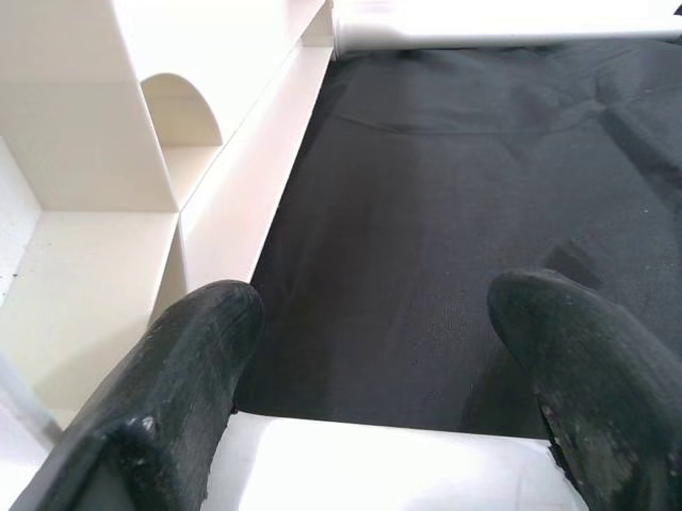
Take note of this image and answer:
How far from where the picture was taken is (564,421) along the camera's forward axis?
7.3 centimetres

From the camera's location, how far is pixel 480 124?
0.328 metres

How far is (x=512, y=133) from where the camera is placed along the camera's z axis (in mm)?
308

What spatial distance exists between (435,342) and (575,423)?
9.6cm

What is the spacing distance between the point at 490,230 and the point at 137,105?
17.5cm

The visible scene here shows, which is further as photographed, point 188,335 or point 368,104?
point 368,104

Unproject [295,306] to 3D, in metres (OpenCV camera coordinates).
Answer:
(-0.020, 0.024, 0.189)

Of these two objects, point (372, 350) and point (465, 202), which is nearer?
point (372, 350)

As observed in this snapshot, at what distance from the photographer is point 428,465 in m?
0.091

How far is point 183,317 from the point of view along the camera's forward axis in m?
0.074

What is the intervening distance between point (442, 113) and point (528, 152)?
95 millimetres

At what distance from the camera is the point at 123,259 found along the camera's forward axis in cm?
9.9

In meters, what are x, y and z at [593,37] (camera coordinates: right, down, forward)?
(0.281, -0.238, 0.478)

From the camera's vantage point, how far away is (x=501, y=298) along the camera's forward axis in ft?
0.313

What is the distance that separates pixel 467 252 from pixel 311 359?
0.301 ft

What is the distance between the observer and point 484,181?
0.257 m

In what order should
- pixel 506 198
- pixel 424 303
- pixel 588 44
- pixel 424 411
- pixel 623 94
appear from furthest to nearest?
1. pixel 588 44
2. pixel 623 94
3. pixel 506 198
4. pixel 424 303
5. pixel 424 411

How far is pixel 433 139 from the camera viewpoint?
316mm

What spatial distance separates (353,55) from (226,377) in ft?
1.533

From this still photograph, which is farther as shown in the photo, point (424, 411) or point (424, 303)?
point (424, 303)

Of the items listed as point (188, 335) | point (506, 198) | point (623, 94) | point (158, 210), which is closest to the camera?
point (188, 335)

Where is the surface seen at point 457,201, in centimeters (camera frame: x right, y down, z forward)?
(6.6, -2.8, 24.2)

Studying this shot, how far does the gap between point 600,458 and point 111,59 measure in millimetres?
108
